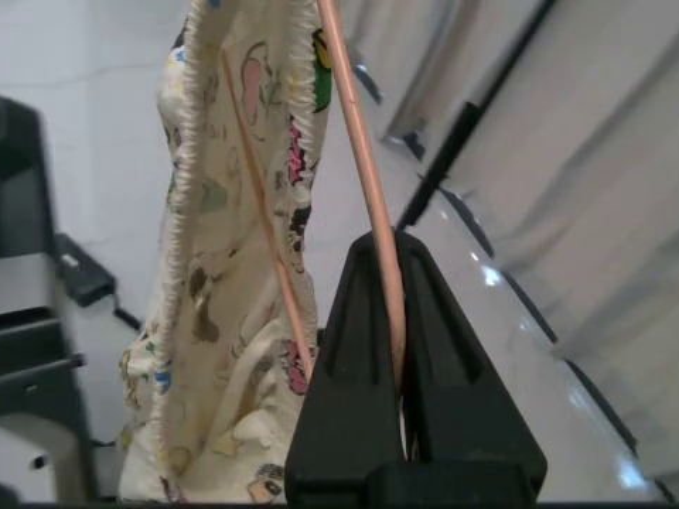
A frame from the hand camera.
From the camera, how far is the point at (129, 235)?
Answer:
128.6 cm
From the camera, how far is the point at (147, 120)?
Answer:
166.8 cm
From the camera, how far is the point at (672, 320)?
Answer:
128.1 cm
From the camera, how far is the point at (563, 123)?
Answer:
152.7 cm
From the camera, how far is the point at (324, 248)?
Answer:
154.7 cm
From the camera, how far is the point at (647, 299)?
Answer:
132.7 cm
